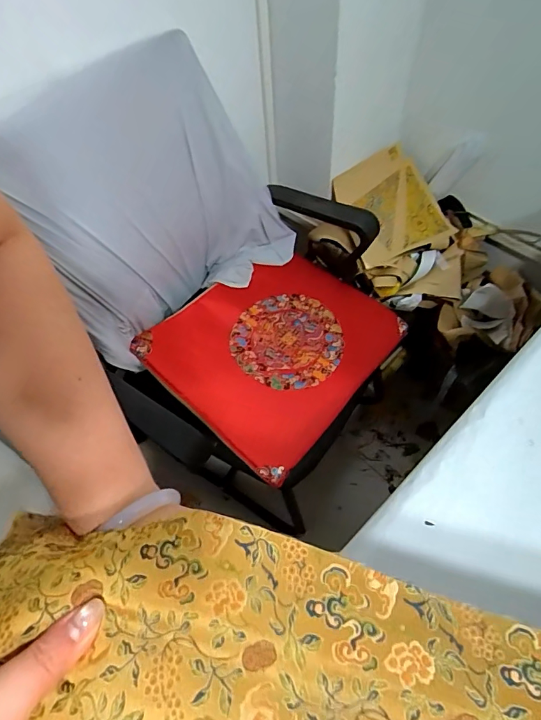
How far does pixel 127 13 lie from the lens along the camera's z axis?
0.687 m

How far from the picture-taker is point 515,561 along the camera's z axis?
1.279ft

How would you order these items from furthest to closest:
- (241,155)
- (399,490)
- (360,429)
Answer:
(360,429) → (241,155) → (399,490)

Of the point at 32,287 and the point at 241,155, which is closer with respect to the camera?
the point at 32,287

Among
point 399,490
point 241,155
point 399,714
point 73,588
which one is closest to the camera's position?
point 399,714

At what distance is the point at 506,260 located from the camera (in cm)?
102.7

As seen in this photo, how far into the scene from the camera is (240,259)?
3.206 ft

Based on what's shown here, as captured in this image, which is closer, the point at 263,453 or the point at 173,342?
the point at 263,453

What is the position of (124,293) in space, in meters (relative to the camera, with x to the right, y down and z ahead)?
(-0.254, -0.115, 0.751)

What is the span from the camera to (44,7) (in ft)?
2.522

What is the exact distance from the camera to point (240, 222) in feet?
3.007

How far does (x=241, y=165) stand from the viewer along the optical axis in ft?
2.771

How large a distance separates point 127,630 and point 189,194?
2.459ft

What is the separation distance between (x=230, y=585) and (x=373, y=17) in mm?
753

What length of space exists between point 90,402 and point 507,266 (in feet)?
3.365

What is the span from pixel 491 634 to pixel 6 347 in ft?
1.108

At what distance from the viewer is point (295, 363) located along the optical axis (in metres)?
0.834

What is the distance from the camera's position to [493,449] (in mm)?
444

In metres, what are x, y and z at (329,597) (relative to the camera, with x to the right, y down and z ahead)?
(0.031, 0.126, 0.230)

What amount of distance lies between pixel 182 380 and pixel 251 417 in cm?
15.0

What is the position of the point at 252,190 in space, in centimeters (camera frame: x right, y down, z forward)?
(-3.6, -34.8, 89.0)

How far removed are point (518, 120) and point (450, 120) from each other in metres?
0.127

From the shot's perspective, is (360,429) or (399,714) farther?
(360,429)
